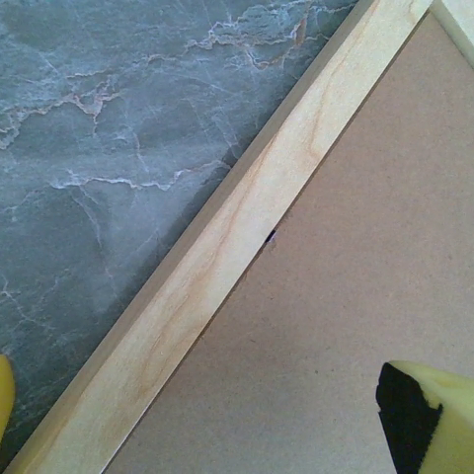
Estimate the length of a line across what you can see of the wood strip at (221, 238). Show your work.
Real size ≈ 1.9 cm
Edge pixels: (196, 219), (251, 260)
Apparent size = √((251 − 196)² + (260 − 219)²) = 69 px
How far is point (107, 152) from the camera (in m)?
0.101
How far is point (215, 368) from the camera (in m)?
0.113
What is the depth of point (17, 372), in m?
0.095
